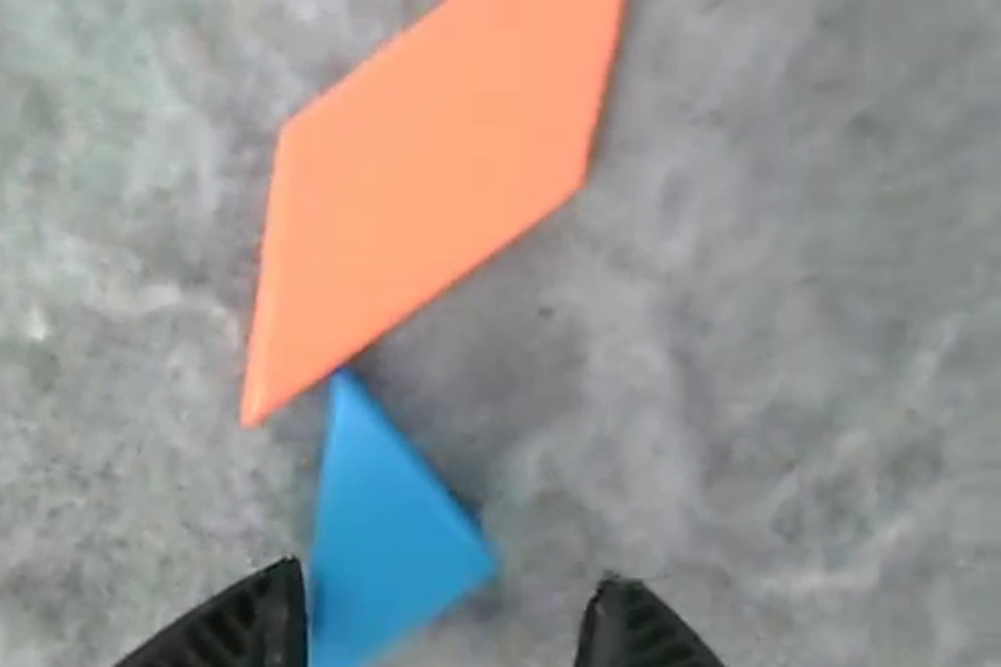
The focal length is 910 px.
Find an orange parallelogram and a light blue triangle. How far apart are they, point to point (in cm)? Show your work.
Orange parallelogram: pixel (431, 156), depth ≈ 10.3 cm
Light blue triangle: pixel (391, 540), depth ≈ 11.9 cm
Offset in the image plane ≈ 4.5 cm
Depth offset = 11.9 - 10.3 = 1.6 cm
Total distance = √(offset in the image plane² + depth offset²) = √(4.5² + 1.6²) = 4.8 cm
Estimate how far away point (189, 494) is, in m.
0.123
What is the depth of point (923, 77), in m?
0.113
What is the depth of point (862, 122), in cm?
11.4
